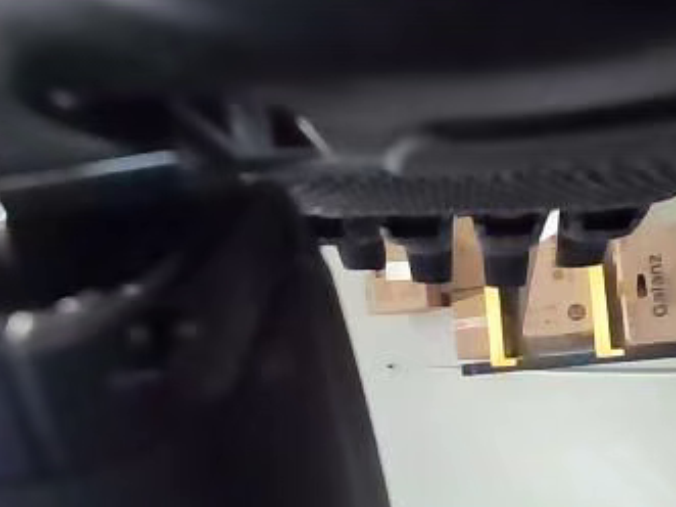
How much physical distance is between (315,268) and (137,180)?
0.02 meters

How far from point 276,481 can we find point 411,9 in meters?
0.04

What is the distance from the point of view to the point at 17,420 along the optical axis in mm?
53

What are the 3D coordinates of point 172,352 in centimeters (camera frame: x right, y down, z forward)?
(-1.4, 0.9, 5.6)

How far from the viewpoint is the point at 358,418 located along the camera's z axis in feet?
0.24

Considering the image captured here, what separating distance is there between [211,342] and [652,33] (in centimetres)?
4.5

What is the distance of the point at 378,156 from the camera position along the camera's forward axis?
0.06m

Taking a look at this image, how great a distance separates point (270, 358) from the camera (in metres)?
0.06

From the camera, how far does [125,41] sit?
2.15 inches

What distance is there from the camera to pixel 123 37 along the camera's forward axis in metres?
0.05

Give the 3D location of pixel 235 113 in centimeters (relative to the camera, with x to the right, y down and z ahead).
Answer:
(-0.9, -1.2, 5.9)

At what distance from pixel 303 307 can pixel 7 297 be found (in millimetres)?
27

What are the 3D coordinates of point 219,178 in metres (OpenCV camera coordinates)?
(-0.011, -0.007, 0.063)

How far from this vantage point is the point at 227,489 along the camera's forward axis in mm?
58

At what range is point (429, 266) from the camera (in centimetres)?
13.7

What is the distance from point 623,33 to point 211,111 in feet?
0.12

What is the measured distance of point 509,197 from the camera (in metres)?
0.08
